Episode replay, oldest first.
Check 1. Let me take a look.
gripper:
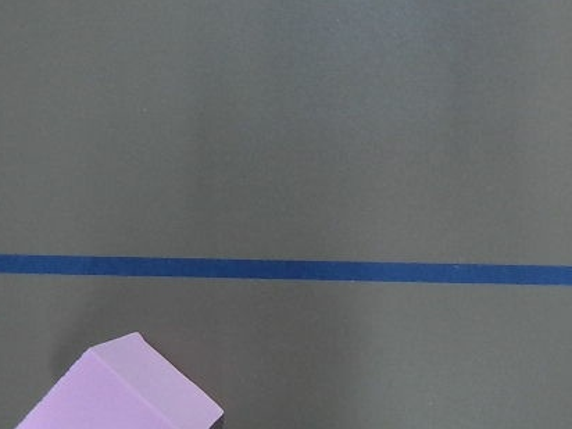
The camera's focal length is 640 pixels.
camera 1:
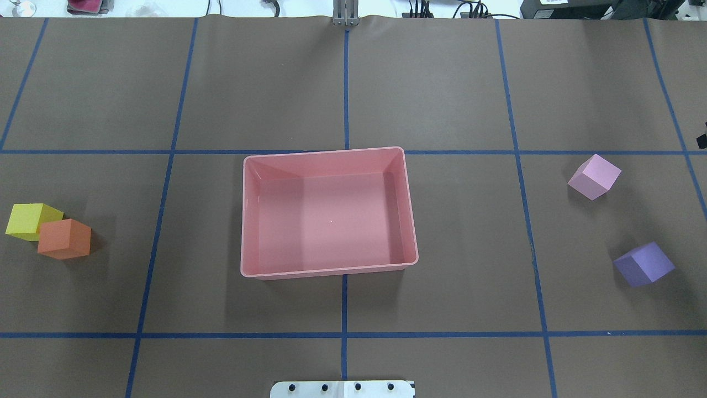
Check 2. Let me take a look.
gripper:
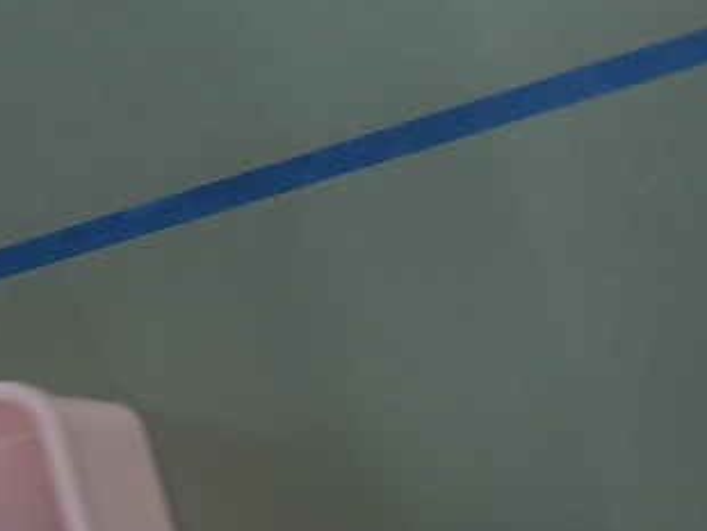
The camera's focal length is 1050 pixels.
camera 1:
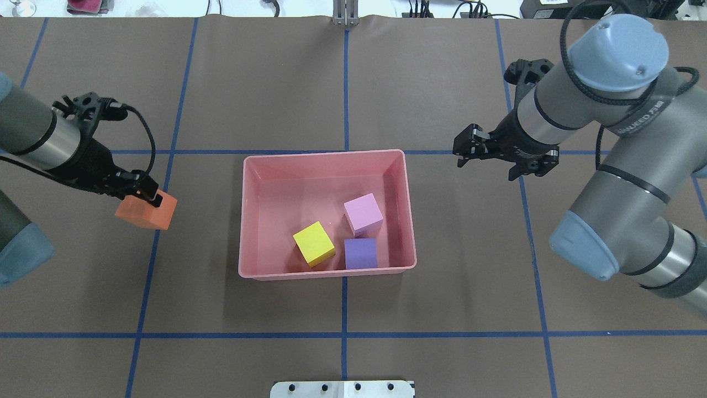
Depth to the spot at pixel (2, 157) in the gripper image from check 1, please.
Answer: 362 millimetres
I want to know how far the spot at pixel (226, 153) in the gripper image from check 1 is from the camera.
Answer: 348 millimetres
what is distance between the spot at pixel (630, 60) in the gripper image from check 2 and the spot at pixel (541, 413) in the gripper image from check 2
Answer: 114 millimetres
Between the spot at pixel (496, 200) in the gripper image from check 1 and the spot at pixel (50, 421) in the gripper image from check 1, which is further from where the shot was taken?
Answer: the spot at pixel (496, 200) in the gripper image from check 1
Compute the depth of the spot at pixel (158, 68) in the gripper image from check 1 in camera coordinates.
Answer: 354 millimetres
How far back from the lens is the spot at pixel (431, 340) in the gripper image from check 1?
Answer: 332 millimetres
